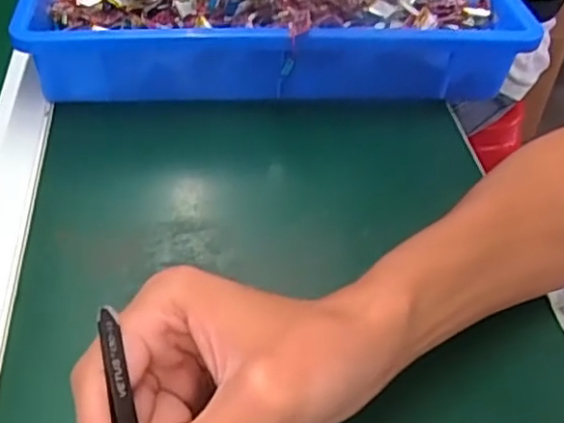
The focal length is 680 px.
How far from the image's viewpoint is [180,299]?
0.842ft

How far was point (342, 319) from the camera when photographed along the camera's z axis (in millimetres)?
272

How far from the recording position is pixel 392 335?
0.922ft

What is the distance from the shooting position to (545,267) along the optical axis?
0.369 meters

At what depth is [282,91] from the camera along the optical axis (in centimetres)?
48.7

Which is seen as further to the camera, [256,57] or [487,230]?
[256,57]

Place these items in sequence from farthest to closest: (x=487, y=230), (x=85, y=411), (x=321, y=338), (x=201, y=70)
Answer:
(x=201, y=70) > (x=487, y=230) > (x=321, y=338) > (x=85, y=411)

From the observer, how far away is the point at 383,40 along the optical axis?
470mm

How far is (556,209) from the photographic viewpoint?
365 mm

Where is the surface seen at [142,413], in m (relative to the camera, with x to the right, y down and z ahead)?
(-0.053, 0.076, 0.252)

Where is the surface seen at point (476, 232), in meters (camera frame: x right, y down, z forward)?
(0.094, 0.010, 0.342)

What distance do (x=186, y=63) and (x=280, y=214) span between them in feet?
0.429

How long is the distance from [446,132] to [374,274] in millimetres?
239

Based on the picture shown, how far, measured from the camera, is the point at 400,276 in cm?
30.4

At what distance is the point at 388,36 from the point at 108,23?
20.6cm

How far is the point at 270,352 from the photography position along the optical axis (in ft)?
0.798

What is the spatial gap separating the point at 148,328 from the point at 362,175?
0.265 m

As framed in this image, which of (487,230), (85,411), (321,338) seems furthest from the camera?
(487,230)

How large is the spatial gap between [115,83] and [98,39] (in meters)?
0.043

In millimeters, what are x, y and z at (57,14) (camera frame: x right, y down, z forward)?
(-175, -154, 516)

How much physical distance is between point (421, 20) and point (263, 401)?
36.7 cm

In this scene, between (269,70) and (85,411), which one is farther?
(269,70)
